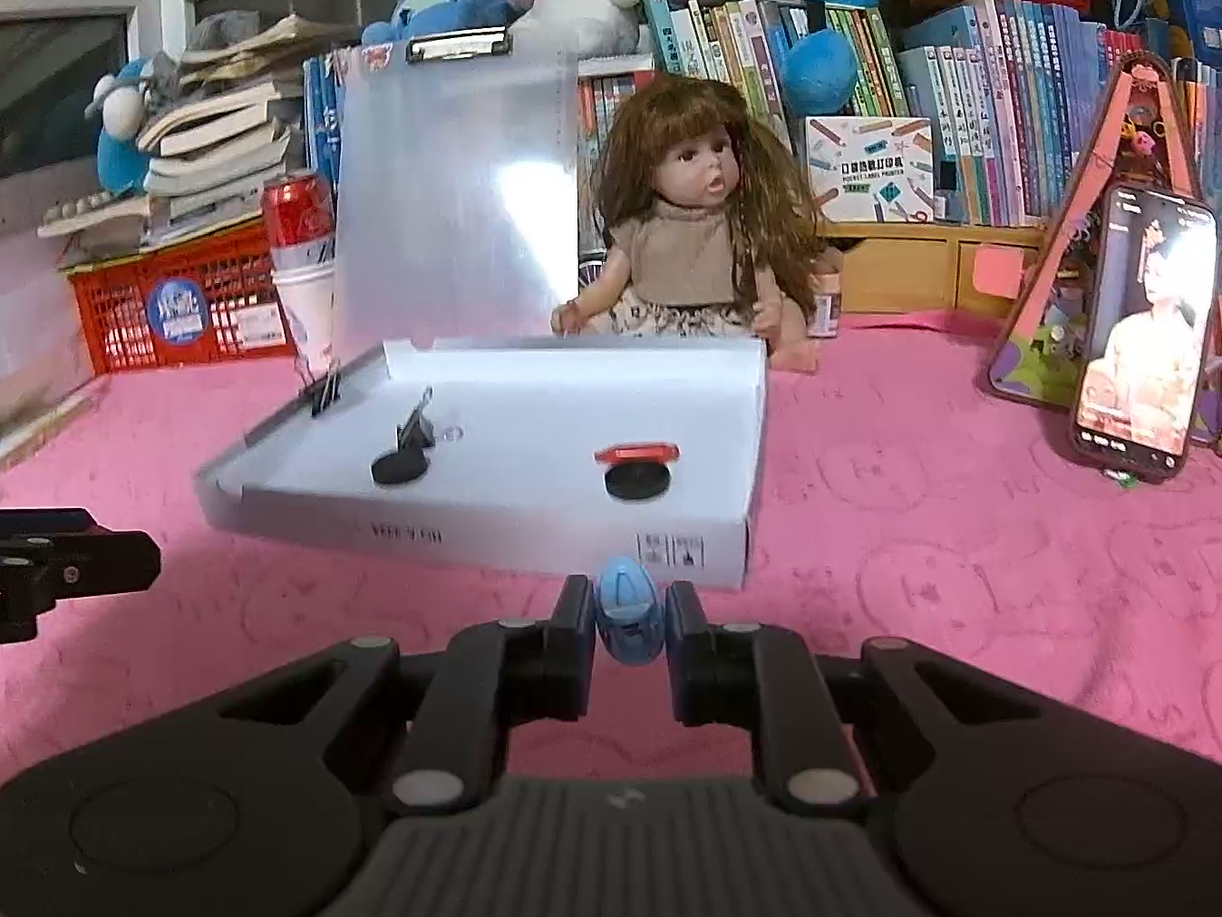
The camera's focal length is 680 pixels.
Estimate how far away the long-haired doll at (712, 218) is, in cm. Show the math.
Real size ≈ 17.8 cm
Opposite edges: (596, 201), (814, 234)
Apparent size = √((814 − 596)² + (234 − 201)²) = 220 px
Depth = focal length × real size ÷ apparent size = 680 × 17.8 ÷ 220 = 55.0 cm
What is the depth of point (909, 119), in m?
0.519
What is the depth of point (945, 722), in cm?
6.4
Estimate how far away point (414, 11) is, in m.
0.576
